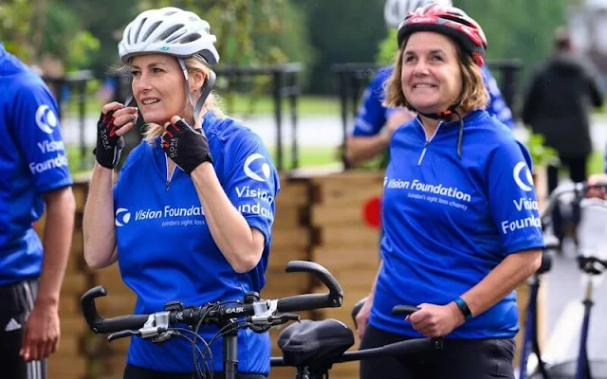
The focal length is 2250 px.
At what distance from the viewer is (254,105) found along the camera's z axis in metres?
16.9

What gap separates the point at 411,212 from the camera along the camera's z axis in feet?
25.7

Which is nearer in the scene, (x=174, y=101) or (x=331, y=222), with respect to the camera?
(x=174, y=101)

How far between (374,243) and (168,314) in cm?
819

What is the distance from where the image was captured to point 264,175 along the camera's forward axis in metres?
7.02

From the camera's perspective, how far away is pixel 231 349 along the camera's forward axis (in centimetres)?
653

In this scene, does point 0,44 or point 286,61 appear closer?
point 0,44

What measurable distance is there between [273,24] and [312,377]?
10575 mm

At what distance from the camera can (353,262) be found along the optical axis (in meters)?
14.7

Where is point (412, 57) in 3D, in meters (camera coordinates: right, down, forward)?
(0.38, -0.47, 7.99)

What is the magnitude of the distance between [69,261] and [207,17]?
2.55 meters

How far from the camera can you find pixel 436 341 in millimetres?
7207

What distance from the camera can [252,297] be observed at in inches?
258

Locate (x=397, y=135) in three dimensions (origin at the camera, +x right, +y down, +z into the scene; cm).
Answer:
(35, -20, 829)

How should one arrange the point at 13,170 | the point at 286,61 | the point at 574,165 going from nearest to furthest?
1. the point at 13,170
2. the point at 286,61
3. the point at 574,165

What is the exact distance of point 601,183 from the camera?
984 cm

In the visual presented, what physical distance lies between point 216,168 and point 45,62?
43.8ft

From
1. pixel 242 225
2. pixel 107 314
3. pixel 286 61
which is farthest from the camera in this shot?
pixel 286 61

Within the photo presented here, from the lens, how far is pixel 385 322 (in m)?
7.96

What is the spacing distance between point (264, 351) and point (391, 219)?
1095mm

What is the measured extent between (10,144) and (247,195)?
242cm

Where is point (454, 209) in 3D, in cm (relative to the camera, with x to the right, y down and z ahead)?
(51, 7, 765)

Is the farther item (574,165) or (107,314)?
(574,165)
